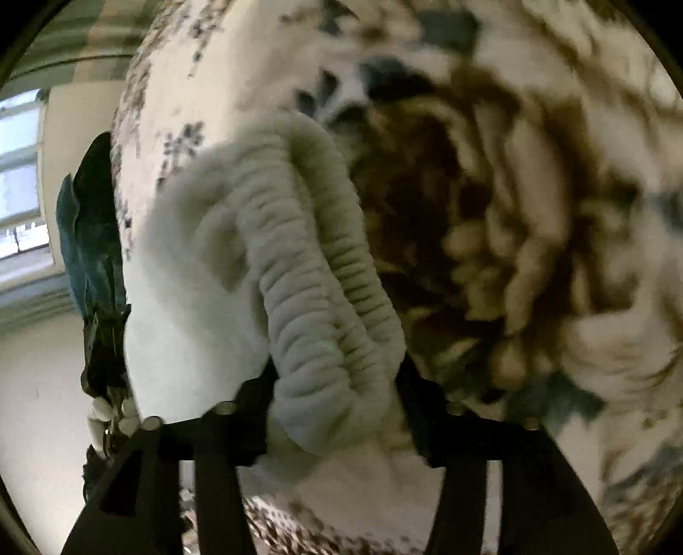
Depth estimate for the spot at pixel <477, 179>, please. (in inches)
4.4 in
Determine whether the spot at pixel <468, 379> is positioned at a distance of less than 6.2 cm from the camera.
no
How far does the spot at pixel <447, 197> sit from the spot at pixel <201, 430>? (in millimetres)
144 mm
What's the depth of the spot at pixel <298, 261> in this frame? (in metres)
0.078 m
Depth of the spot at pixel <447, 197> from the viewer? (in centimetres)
12.2 cm
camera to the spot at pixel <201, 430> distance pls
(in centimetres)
6.3 cm
